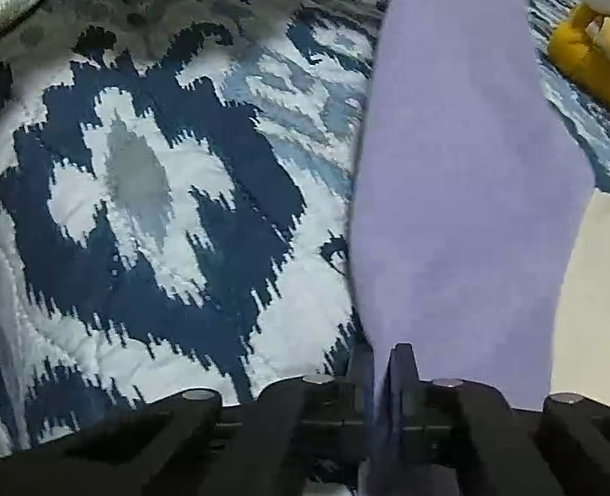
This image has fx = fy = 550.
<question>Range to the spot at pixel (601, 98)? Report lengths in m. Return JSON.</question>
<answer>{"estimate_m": 0.415}</answer>
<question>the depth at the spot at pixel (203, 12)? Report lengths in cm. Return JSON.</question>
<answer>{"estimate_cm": 28.0}</answer>
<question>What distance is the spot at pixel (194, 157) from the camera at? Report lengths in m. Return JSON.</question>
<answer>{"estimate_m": 0.200}</answer>
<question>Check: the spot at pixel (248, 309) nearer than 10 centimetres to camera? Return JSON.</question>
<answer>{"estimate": false}</answer>
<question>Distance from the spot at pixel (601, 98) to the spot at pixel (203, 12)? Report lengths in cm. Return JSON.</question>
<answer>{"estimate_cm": 34.1}</answer>
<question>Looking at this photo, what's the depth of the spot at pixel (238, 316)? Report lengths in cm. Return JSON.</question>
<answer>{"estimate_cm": 16.2}</answer>
